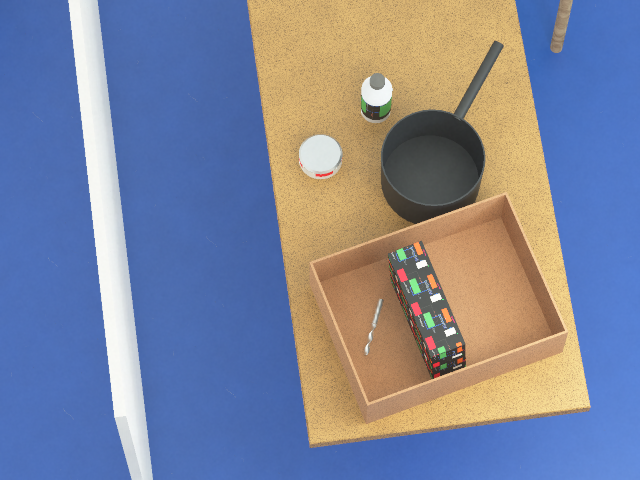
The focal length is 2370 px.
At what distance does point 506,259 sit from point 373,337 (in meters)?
0.30

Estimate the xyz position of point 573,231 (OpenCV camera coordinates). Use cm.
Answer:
(56.3, -1.9, 527.8)

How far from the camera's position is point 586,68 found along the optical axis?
17.785 feet

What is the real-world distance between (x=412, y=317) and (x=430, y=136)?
0.44 m

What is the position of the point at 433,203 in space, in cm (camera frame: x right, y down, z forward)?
(22.1, -7.1, 461.7)

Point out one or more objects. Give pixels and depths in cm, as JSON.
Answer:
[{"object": "box", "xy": [427, 310], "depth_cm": 436.9}]

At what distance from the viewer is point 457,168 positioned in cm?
464.3

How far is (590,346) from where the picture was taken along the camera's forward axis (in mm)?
5182

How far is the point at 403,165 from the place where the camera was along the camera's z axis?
15.241 ft

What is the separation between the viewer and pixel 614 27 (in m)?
5.46

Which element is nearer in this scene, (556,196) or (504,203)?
(504,203)

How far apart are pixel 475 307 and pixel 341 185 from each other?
1.180ft

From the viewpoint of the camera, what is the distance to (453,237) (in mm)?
4593

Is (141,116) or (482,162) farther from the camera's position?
(141,116)

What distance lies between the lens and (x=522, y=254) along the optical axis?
4.53 metres

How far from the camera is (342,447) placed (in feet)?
16.73

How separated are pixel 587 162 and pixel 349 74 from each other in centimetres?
83.7

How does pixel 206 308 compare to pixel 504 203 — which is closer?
pixel 504 203
